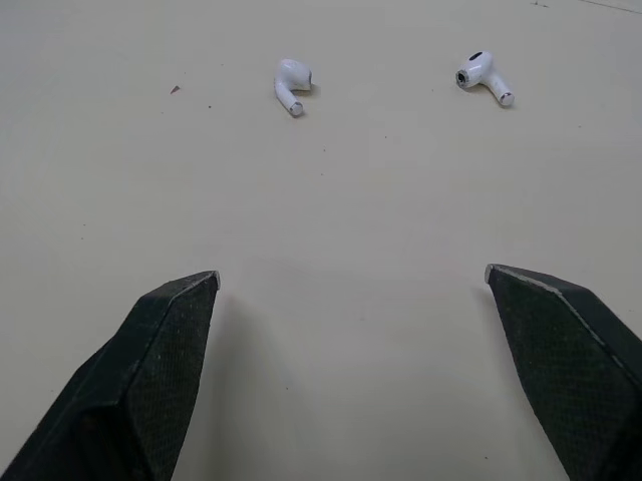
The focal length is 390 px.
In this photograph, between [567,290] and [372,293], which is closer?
[567,290]

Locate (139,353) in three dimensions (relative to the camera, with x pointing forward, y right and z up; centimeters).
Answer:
(6.2, -2.9, -1.8)

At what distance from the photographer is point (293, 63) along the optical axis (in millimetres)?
166

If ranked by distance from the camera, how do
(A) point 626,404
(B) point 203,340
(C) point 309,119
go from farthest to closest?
(C) point 309,119
(B) point 203,340
(A) point 626,404

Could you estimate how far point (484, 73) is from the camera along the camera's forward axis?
0.543ft

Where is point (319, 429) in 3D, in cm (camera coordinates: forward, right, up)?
(9.1, -0.1, -4.4)

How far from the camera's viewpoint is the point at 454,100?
0.17 meters

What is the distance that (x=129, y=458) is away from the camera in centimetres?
6.0

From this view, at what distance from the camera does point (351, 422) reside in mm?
92

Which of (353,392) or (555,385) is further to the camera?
(353,392)

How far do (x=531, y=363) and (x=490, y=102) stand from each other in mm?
125

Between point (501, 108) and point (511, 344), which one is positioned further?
point (501, 108)

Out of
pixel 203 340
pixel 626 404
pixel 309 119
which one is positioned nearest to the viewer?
pixel 626 404

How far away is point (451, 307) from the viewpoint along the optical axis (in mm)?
105

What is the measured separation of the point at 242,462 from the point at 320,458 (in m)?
0.02

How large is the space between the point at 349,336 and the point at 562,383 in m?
0.05

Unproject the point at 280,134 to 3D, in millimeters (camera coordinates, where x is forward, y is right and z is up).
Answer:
(157, -17, 43)

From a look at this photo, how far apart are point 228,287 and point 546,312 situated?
78 mm

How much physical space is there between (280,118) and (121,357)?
0.12 meters

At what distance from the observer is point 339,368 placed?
9.9 cm

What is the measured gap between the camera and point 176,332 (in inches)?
2.90

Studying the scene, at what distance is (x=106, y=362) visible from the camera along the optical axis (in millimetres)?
61

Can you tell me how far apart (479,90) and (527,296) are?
0.12 metres
